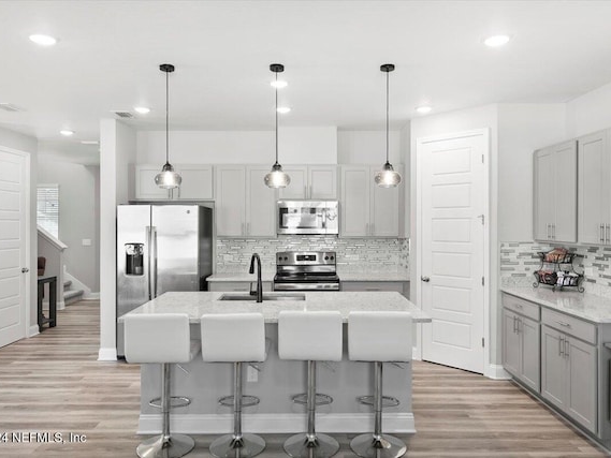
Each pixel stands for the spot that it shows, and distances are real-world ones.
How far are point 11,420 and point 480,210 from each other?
14.5 ft

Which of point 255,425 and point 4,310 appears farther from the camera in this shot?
point 4,310

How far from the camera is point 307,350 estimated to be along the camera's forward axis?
3.05 metres

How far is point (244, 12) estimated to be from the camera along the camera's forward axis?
9.08 feet

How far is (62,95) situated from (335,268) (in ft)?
11.2

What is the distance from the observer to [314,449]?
321 cm

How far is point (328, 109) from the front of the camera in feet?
16.7

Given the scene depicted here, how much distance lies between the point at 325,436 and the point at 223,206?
10.4 feet

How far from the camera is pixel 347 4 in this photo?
2.67 meters

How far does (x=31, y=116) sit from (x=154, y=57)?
8.65ft

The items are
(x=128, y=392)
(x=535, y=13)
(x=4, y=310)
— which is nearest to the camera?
(x=535, y=13)

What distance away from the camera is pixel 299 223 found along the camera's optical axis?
5.76m

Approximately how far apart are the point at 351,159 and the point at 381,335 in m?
3.52

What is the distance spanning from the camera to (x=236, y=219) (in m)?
5.86

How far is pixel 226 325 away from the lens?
9.89 ft

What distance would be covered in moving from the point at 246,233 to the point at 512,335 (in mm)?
3092

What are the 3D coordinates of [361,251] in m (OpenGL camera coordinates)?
(0.70, -0.28, -6.13)

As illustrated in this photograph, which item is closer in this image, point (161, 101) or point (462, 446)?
point (462, 446)

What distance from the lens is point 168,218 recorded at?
527 centimetres

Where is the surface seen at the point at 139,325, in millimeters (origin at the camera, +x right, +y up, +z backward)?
(-1019, -592, -3009)

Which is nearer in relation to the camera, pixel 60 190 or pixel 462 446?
pixel 462 446

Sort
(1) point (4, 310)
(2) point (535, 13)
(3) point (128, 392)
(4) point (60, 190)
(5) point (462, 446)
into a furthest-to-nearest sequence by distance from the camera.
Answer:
1. (4) point (60, 190)
2. (1) point (4, 310)
3. (3) point (128, 392)
4. (5) point (462, 446)
5. (2) point (535, 13)

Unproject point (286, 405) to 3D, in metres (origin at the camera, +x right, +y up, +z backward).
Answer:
(-0.14, -1.29, -3.56)
